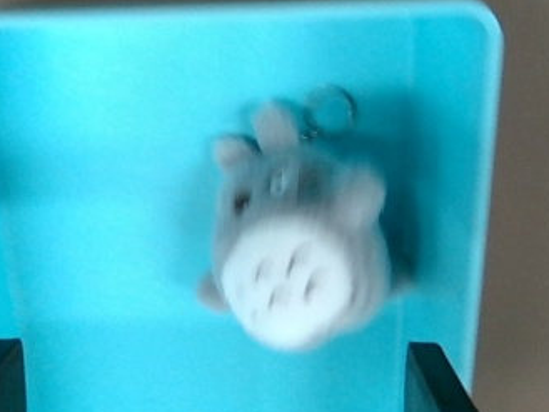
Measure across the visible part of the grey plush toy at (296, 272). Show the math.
True size: about 9.4 cm
Edges: (288, 348), (310, 148)
Size in pixels = sqrt((310 - 288)^2 + (348 - 148)^2) = 201 px
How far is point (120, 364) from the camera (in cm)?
38.0
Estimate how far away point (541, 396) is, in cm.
37.3
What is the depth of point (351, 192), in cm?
28.7
